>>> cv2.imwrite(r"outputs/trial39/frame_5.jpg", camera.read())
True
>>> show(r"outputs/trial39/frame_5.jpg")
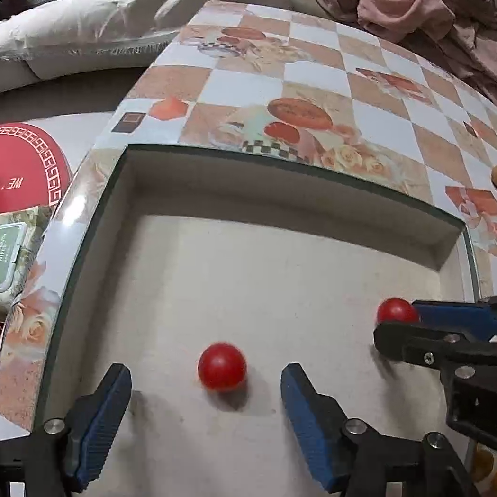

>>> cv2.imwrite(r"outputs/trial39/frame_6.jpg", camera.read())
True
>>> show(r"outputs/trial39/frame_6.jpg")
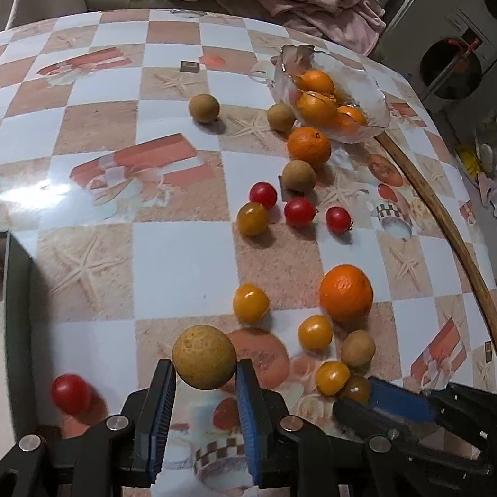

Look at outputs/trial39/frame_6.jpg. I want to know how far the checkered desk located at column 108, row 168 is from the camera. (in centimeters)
19.1cm
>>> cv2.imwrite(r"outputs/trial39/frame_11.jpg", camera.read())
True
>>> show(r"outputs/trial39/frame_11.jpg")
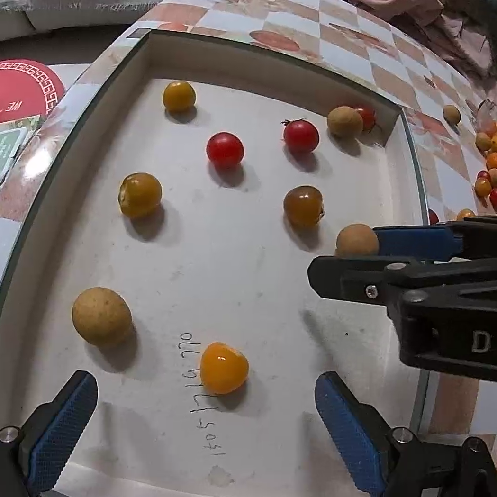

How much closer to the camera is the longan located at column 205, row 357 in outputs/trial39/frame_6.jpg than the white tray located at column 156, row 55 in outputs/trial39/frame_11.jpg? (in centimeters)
6.4cm
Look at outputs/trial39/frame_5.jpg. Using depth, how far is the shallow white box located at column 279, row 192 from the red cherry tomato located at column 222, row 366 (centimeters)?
10.0cm
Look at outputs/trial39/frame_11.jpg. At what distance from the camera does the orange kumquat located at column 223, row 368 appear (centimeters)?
11.9cm
